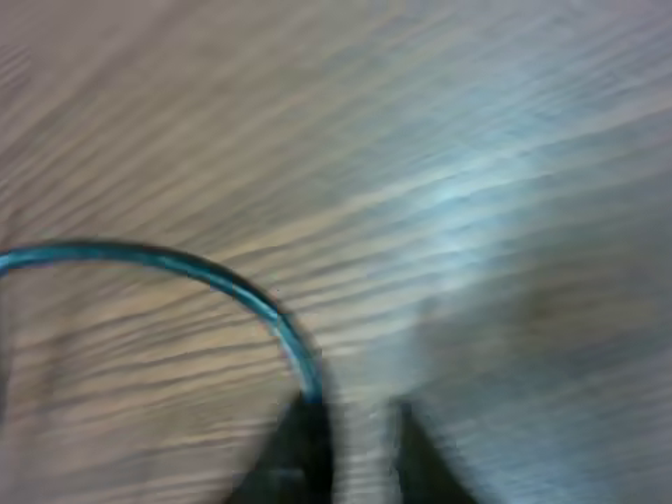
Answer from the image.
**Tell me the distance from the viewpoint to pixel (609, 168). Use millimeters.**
140mm.

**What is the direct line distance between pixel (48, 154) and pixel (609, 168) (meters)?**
0.247m.

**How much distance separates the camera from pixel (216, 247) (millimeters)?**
195mm.

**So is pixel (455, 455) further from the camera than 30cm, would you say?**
No.

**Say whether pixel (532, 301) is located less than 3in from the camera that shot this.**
No.

